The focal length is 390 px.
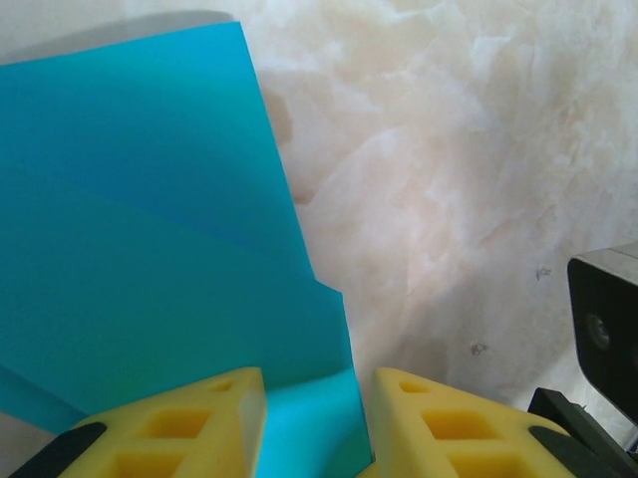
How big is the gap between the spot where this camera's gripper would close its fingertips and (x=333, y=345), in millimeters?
13

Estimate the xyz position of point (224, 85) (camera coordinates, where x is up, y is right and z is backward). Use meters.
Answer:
(0.030, -0.017, -0.075)

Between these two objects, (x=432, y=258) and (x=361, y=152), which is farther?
(x=432, y=258)

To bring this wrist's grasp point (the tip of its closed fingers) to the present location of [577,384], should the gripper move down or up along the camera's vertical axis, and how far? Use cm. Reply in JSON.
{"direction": "down", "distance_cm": 5.4}

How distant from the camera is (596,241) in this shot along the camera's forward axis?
212 mm

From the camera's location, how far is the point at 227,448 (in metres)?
0.064

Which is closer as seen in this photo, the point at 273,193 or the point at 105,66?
the point at 105,66

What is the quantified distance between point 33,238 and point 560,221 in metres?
0.199

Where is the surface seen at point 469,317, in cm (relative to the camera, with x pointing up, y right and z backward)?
(-2.8, 5.9, -14.7)

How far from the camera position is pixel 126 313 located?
0.072 metres

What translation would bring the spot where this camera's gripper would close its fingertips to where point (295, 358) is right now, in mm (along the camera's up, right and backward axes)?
(5, -5, -3)

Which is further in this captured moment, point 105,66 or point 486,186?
point 486,186

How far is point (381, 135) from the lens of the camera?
0.338 feet

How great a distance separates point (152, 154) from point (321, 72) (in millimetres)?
43

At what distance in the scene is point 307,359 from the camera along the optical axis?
0.099m

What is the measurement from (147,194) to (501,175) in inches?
4.85

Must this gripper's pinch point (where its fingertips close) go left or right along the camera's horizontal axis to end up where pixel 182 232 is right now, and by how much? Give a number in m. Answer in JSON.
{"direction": "left", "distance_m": 0.026}

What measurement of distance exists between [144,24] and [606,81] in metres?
0.205

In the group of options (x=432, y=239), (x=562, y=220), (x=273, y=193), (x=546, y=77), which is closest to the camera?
(x=273, y=193)

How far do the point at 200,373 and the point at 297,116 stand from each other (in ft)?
0.197

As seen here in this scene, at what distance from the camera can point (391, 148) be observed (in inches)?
4.19

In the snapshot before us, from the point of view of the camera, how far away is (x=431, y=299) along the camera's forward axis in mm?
131

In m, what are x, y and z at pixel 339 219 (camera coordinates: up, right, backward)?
(0.006, 0.007, -0.100)

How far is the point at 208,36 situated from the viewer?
0.071m

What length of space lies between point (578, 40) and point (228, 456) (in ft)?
0.635

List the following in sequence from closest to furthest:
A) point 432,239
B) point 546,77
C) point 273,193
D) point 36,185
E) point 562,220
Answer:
point 36,185 → point 273,193 → point 432,239 → point 546,77 → point 562,220

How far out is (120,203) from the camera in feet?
0.224
